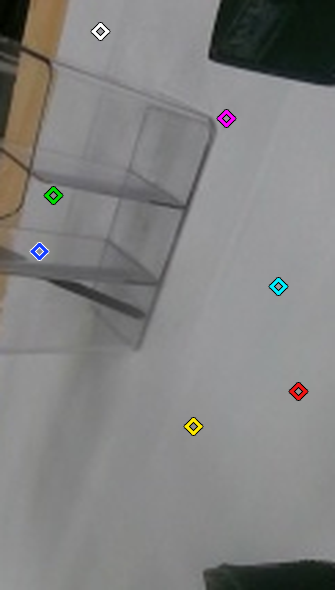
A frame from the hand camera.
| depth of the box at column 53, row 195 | 25.8cm |
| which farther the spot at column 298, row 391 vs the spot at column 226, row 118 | the spot at column 226, row 118 |
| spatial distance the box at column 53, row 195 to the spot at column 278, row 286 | 10.1cm |
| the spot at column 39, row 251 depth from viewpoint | 26.7cm |
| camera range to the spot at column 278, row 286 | 25.7cm |
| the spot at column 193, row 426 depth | 29.5cm |
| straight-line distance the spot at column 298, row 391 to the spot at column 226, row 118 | 13.0cm |
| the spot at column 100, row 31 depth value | 37.4cm |
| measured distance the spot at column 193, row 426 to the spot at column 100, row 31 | 23.6cm |
